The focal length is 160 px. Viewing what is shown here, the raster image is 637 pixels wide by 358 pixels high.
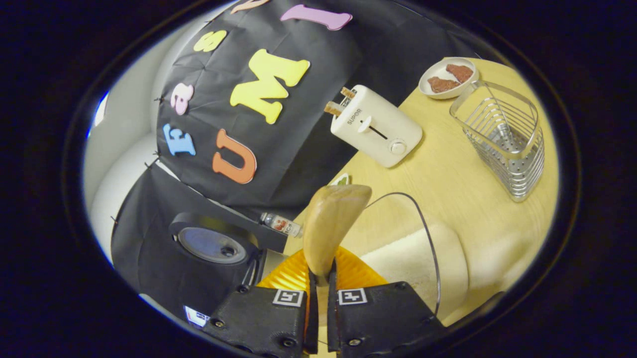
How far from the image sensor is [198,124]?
2.077 ft

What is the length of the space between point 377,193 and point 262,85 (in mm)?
639

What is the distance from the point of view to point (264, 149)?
2.296 feet

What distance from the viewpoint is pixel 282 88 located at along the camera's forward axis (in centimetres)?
52.1

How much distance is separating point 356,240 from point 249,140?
0.659m

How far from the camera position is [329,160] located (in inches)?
27.42

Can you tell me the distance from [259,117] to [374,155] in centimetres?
54.8

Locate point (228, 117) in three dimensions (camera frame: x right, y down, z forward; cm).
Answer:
(-43.3, -36.2, 61.5)

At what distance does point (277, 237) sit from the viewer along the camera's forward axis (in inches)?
38.61

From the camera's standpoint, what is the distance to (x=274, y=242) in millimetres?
956

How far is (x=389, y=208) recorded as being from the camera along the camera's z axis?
292 millimetres

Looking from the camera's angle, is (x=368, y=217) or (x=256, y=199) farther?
(x=256, y=199)

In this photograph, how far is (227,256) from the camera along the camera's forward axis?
0.332 metres

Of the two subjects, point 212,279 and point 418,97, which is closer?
point 418,97

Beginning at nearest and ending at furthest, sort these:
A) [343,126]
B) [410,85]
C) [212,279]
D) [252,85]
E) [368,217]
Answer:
[343,126] → [368,217] → [410,85] → [252,85] → [212,279]

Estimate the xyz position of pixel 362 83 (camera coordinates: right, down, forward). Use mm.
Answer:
(163, -419, 461)

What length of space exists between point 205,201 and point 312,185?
29.33 inches

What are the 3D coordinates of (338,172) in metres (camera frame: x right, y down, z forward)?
(0.091, -0.051, 0.687)

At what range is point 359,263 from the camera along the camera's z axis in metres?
0.099

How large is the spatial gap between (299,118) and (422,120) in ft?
1.512

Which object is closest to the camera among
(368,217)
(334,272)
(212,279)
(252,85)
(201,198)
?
(334,272)

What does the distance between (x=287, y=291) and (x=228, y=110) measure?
813 millimetres

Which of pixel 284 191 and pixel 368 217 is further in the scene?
pixel 284 191
